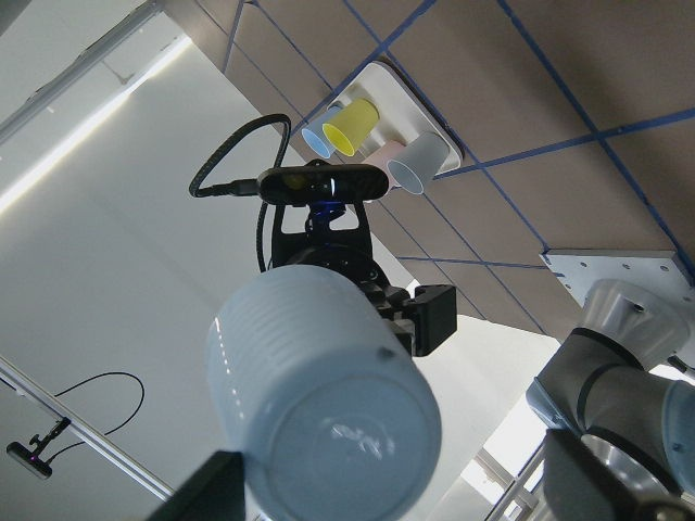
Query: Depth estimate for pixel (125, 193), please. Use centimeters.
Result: Roughly 222.3 cm
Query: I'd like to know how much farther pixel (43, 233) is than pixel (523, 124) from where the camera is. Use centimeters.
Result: Roughly 148.2 cm
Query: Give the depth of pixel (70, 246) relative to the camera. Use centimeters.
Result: Roughly 217.2 cm
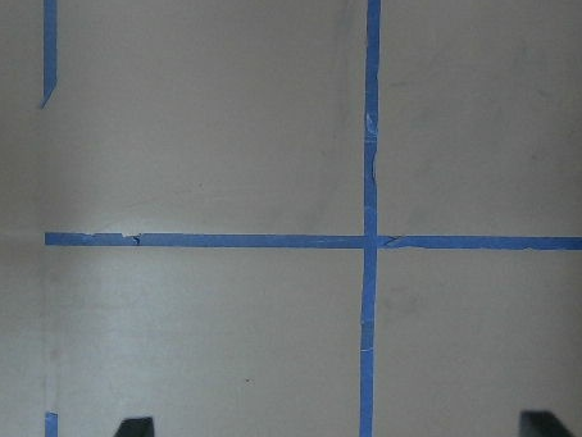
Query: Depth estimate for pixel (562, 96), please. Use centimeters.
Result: Roughly 45.0 cm
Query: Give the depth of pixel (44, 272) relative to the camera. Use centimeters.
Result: Roughly 45.8 cm
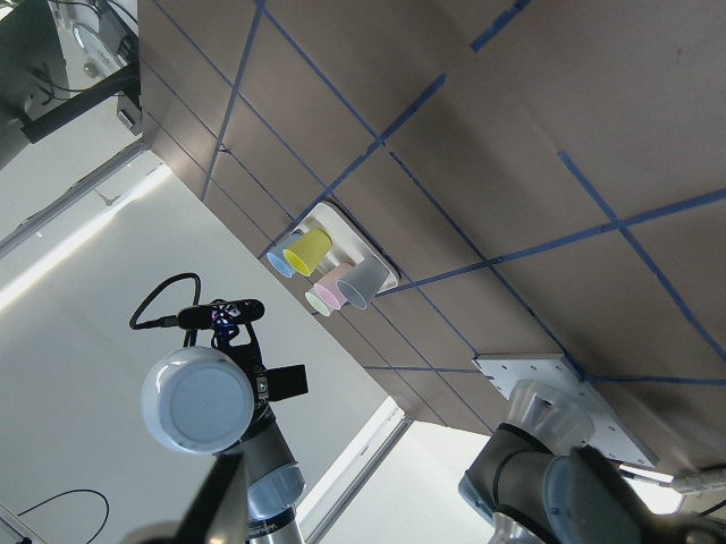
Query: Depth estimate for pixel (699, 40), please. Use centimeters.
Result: Roughly 38.1 cm
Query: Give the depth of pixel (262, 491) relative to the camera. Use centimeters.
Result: Roughly 61.5 cm
